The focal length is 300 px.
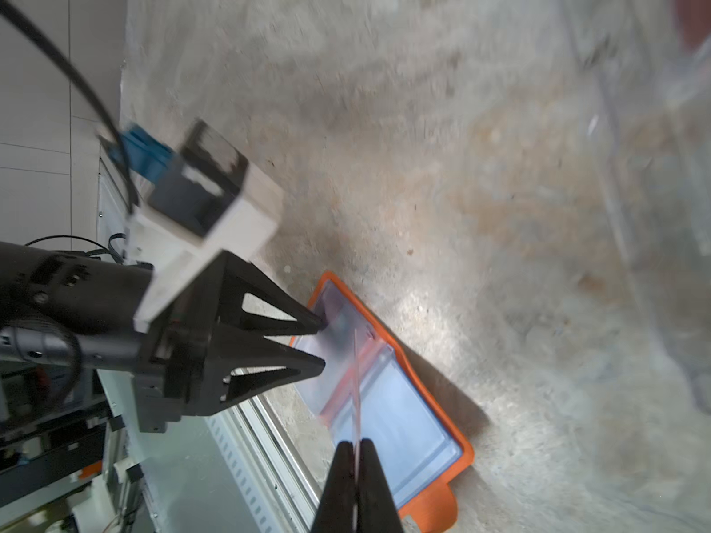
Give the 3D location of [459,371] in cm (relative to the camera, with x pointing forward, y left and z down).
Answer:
(17.2, -6.0, 5.8)

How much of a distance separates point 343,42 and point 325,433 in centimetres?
27.5

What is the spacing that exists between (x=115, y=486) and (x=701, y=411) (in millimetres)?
1037

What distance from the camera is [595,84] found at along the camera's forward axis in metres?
0.13

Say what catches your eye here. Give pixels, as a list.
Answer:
- clear acrylic stand (699,231)

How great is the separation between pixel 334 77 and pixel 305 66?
31 mm

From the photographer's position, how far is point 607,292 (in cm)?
13.0

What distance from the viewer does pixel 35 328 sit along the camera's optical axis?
13.3cm

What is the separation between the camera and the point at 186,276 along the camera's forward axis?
5.31 inches

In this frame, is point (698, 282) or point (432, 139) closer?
point (698, 282)

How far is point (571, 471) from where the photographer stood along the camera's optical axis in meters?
0.14

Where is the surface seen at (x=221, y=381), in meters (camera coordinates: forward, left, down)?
(0.162, 0.075, 0.061)

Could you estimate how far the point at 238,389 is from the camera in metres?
0.18

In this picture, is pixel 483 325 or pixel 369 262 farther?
pixel 369 262

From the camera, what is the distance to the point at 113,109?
507 mm

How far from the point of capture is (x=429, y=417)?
0.567 feet

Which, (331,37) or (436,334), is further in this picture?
(331,37)

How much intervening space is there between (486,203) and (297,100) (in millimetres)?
159
